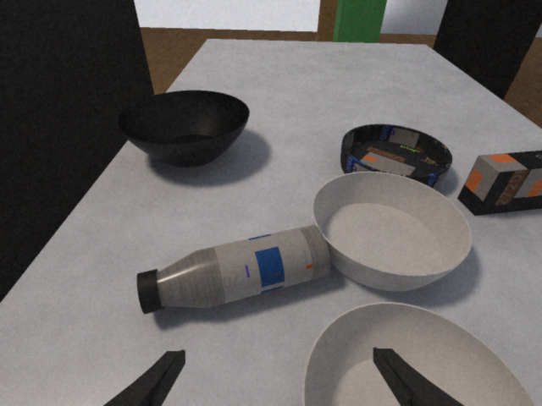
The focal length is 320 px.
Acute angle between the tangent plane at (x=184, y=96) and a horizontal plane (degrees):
68 degrees
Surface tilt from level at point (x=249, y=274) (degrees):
52 degrees
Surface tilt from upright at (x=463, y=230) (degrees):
12 degrees
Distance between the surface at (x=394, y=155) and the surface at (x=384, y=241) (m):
0.163 m
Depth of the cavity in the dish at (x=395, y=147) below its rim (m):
0.023 m
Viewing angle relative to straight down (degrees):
51 degrees
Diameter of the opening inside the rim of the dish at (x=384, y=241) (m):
0.133 m
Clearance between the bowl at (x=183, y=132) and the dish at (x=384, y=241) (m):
0.121 m
